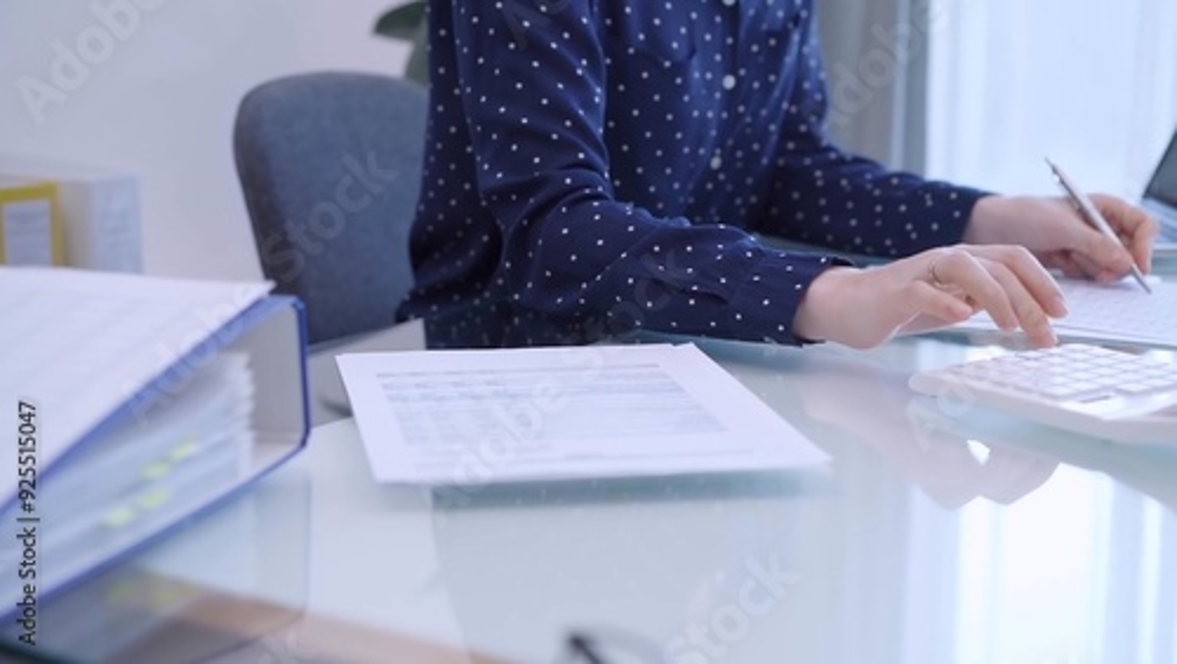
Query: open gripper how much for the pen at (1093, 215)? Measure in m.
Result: 0.01 metres
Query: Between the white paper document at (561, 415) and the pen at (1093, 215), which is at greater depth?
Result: the pen
